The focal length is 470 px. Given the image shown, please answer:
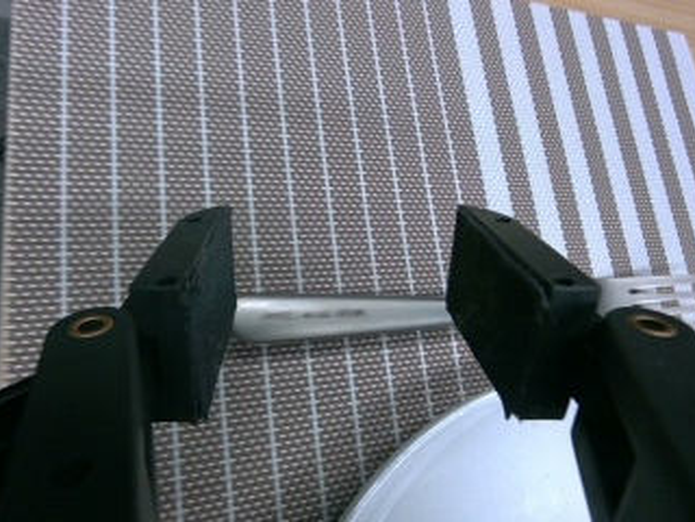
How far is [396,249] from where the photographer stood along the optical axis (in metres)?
0.161

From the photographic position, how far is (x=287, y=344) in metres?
0.139

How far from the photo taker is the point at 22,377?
0.114 meters

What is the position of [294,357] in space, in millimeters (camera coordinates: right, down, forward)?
(-16, 29, 139)

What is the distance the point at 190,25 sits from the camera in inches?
5.93

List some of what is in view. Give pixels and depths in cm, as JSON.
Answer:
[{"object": "plate", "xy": [461, 468], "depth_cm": 14.4}, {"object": "fork", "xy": [344, 316], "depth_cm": 14.0}]

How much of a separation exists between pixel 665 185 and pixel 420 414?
165mm

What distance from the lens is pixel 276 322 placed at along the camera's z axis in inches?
5.21

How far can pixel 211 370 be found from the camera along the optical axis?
8.8 centimetres

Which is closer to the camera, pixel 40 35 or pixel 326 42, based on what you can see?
pixel 40 35

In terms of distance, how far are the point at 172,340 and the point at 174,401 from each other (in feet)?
0.039

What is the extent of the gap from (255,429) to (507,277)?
0.082 meters

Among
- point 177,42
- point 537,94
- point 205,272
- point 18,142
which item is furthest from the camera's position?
point 537,94

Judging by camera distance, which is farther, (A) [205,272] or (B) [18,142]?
(B) [18,142]

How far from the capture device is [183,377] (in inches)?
3.08

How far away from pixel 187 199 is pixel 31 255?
44mm

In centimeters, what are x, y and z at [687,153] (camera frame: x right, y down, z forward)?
(16.3, -5.2, 23.7)

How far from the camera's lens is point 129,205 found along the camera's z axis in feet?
0.429
